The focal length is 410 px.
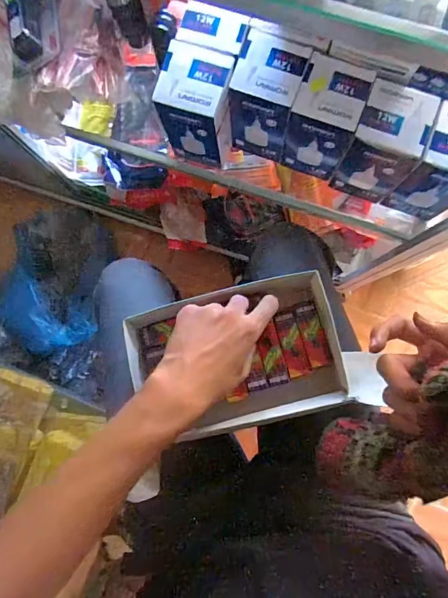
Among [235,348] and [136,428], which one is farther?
[235,348]

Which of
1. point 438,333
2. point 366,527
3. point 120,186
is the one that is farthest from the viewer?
point 120,186

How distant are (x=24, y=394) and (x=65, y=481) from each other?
0.617m

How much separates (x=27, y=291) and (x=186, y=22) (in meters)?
0.781

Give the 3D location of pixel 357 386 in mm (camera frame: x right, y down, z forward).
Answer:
(167, 109, 506)

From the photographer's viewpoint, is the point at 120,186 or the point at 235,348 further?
the point at 120,186

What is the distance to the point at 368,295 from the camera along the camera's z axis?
1103 millimetres

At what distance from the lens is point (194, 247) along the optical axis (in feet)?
3.270

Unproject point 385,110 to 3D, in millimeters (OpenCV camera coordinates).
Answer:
(200, -233, 502)

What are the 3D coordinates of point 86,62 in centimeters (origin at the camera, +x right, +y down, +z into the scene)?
(-20.7, -35.6, 61.1)

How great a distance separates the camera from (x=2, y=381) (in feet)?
2.748

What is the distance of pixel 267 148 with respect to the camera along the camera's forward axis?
0.627 metres

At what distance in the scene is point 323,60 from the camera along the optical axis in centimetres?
51.2

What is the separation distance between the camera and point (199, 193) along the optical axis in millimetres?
976

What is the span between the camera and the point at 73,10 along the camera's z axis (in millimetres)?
637

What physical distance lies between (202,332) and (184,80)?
328mm

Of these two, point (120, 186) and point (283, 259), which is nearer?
point (120, 186)

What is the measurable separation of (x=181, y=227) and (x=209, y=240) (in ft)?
0.249

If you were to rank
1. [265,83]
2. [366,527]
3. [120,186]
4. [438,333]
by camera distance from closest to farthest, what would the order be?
[438,333]
[366,527]
[265,83]
[120,186]

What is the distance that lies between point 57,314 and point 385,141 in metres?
0.846

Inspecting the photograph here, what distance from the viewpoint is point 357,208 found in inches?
38.52

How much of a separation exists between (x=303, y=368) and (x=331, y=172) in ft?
1.016

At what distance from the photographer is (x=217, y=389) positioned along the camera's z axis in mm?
397
